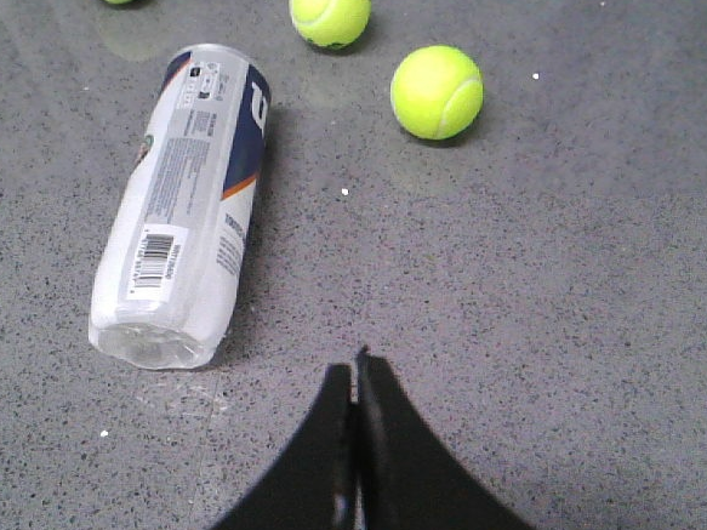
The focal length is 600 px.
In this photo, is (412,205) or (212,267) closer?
(212,267)

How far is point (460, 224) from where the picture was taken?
40.7cm

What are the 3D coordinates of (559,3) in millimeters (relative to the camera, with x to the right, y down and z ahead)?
(195, -247, 561)

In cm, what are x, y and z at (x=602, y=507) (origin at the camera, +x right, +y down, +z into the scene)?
(12.4, 12.1, 30.7)

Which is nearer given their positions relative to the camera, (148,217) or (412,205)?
(148,217)

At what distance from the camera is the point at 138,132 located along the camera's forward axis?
0.45 m

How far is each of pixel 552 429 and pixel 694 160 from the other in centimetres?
24.9

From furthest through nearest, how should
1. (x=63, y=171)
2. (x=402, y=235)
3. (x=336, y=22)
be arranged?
1. (x=336, y=22)
2. (x=63, y=171)
3. (x=402, y=235)

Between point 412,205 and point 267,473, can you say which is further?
point 412,205

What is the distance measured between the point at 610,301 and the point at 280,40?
0.35 meters

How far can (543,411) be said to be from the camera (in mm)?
334

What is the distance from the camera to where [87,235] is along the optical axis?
0.40 metres

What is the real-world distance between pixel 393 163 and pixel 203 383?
0.21m

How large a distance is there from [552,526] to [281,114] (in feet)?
1.10

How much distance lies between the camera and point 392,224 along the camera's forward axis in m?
0.41

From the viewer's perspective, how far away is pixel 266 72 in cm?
49.8

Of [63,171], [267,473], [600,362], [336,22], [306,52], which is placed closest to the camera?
[267,473]

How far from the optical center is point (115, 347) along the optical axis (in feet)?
1.05

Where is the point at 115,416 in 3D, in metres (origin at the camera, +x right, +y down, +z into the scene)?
(-0.129, 0.082, 0.329)

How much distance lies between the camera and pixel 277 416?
1.083 feet

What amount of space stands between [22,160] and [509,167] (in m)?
0.36

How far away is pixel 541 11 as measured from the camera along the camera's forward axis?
55.3 cm

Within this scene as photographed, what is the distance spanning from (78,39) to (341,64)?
233mm
